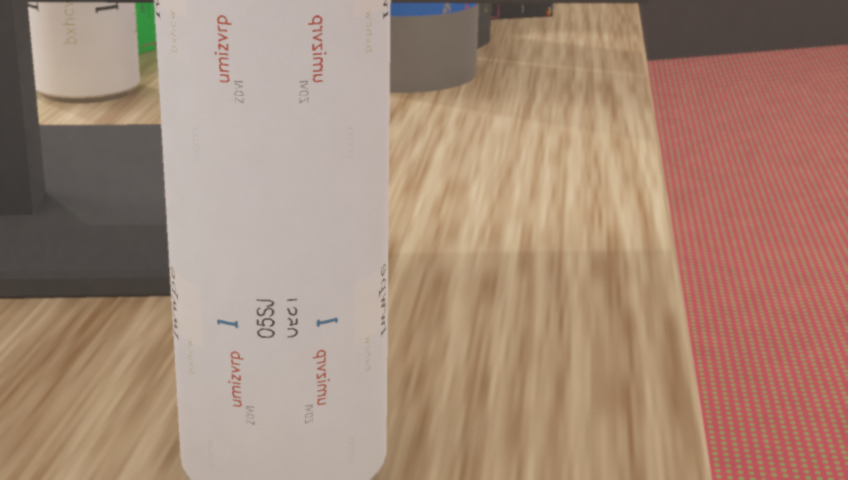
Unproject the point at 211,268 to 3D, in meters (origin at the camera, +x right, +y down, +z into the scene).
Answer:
(-0.048, 0.006, 0.303)

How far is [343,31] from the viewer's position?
28.5 cm

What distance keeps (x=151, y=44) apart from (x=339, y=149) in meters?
0.49

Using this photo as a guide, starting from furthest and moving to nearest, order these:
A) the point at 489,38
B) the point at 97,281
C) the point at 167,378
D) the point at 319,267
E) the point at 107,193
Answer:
the point at 489,38
the point at 107,193
the point at 97,281
the point at 167,378
the point at 319,267

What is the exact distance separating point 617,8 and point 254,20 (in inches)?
25.38

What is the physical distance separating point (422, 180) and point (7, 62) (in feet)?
0.58

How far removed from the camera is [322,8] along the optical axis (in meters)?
0.28

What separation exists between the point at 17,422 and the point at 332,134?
0.459 feet

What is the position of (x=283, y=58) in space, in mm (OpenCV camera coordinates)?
(-30, -38, 282)

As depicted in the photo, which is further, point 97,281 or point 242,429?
point 97,281

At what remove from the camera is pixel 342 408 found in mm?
319

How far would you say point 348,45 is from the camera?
0.943 ft

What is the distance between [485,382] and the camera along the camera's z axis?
0.39 meters

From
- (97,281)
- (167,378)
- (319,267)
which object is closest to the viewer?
(319,267)

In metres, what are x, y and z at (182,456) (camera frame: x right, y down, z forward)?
(-0.061, 0.055, 0.337)

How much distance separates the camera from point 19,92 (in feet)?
1.54

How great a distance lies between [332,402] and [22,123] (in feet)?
0.70

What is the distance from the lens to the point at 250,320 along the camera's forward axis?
304 mm

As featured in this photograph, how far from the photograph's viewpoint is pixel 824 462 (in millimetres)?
1942

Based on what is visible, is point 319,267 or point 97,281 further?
point 97,281

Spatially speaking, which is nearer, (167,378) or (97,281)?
(167,378)

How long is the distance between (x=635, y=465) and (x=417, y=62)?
1.207ft

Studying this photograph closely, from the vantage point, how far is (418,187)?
1.814 feet
